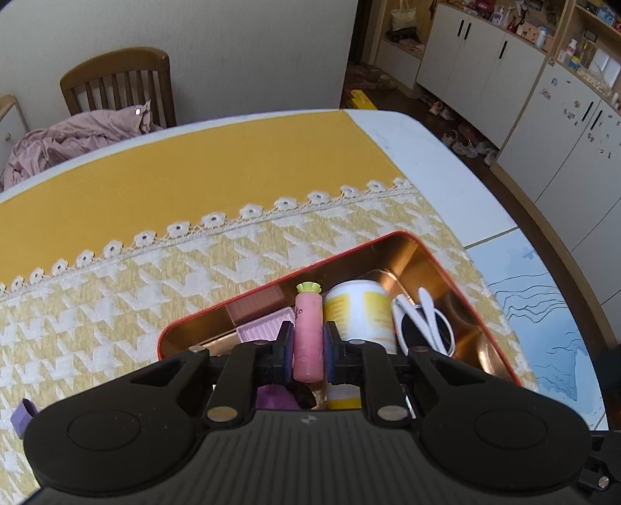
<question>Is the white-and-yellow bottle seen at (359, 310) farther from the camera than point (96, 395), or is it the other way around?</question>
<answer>white-and-yellow bottle seen at (359, 310)</answer>
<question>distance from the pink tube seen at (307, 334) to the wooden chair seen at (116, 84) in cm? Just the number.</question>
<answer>99.9</answer>
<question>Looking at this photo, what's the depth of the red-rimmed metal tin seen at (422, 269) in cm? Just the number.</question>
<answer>19.9</answer>
